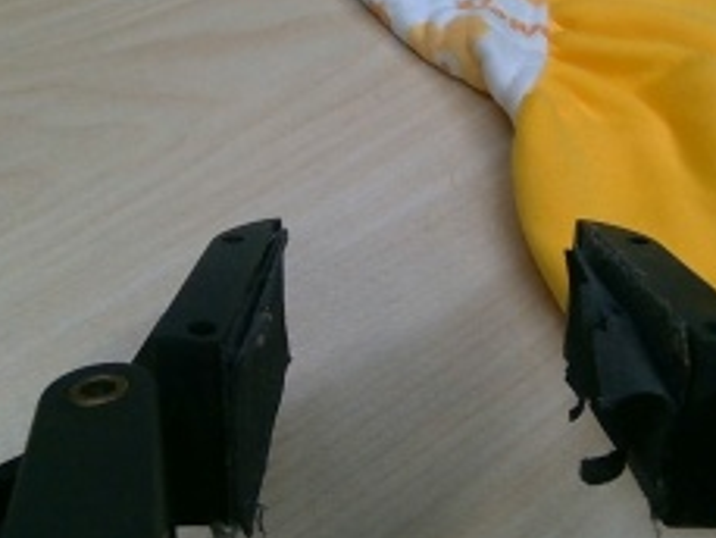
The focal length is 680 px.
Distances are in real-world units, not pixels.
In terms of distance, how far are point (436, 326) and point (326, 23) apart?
0.086 metres

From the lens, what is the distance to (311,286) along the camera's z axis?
5.07 inches

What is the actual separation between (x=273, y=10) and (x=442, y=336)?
0.313ft

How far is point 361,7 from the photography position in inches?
6.79

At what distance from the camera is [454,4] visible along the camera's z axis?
6.51 inches

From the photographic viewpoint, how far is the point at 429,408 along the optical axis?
11.8 centimetres

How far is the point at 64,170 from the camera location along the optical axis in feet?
0.452

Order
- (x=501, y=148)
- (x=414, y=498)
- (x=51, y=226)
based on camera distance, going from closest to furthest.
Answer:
(x=414, y=498) → (x=51, y=226) → (x=501, y=148)

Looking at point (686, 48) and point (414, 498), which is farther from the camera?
point (686, 48)

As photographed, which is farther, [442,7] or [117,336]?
[442,7]

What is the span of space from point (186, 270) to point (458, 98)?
0.076m

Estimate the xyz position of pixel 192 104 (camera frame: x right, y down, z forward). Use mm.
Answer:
(-37, -37, 150)

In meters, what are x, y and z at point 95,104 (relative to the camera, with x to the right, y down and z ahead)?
(-0.057, -0.036, 0.147)

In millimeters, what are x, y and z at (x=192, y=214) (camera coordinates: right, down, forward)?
(-33, -11, 135)

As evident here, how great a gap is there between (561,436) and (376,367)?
0.034 meters

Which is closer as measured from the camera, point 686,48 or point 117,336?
point 117,336

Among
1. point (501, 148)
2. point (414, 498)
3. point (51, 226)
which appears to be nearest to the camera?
point (414, 498)

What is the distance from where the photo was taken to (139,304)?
0.124 meters

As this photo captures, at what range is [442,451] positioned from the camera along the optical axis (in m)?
0.113

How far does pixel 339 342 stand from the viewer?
0.404 ft

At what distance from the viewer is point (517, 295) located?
131 millimetres

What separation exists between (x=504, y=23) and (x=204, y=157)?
0.079 m

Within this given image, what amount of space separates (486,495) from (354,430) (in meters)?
0.024
